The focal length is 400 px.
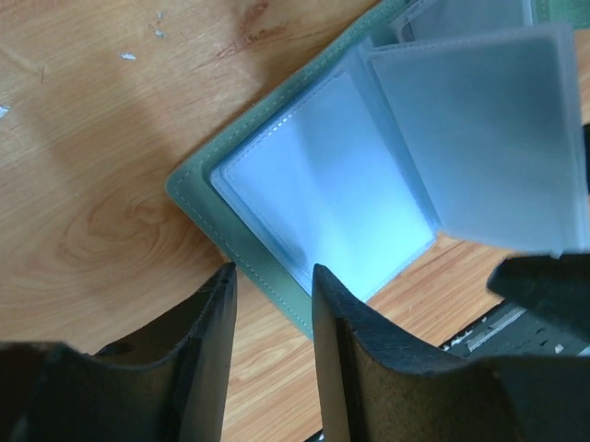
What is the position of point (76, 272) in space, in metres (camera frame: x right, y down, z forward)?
(-0.071, 0.017, 0.126)

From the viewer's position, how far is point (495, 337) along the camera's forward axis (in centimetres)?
26.4

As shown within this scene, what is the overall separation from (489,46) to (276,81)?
6.2cm

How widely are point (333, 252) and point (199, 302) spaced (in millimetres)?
71

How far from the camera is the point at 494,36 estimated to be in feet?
0.315

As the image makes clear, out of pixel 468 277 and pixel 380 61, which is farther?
pixel 468 277

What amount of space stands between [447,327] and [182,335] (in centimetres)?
19.7

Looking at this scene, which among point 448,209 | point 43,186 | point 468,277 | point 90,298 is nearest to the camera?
point 43,186

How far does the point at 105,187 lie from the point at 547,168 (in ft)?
0.411

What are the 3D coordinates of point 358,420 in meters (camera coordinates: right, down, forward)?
(0.010, 0.033, 0.065)

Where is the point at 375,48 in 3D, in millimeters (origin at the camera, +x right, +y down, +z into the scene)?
(27, -58, 134)

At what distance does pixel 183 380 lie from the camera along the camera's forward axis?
0.203 feet

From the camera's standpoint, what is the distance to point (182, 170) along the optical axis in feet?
0.412

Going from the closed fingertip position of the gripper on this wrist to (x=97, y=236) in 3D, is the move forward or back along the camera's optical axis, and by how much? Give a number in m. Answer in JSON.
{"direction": "back", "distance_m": 0.025}

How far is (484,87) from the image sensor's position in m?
0.106

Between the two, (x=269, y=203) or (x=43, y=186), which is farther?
(x=269, y=203)

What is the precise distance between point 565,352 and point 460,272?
160 millimetres

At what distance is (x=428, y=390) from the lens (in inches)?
1.71

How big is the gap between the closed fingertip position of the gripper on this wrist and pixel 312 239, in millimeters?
19

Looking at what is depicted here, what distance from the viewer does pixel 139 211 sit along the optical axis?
12.7 cm

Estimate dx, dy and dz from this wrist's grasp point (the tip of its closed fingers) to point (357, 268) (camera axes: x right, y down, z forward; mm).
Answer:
(34, 1, 20)

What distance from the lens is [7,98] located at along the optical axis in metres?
0.100

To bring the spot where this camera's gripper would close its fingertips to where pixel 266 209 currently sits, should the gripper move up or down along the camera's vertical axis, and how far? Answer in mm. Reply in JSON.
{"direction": "up", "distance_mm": 23}

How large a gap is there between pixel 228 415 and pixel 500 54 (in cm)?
17.9

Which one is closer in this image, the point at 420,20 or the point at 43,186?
the point at 43,186

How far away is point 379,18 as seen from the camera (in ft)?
0.439

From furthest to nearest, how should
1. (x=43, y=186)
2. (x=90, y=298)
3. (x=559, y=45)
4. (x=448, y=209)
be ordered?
(x=448, y=209) > (x=90, y=298) > (x=43, y=186) > (x=559, y=45)
